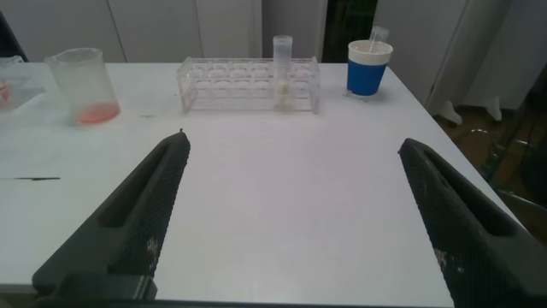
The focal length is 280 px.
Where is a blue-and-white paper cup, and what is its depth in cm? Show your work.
Location: (367, 61)
Edge pixels: (347, 67), (384, 69)
Span in the image = sqrt((384 - 347)**2 + (69 - 67)**2) = 37 px
Actual span ~ 6.4 cm
Depth = focal length * actual span / span in the image = 280 * 6.4 / 37 = 48.4 cm
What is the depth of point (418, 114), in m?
0.481
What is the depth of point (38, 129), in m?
0.453
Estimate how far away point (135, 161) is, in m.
0.385
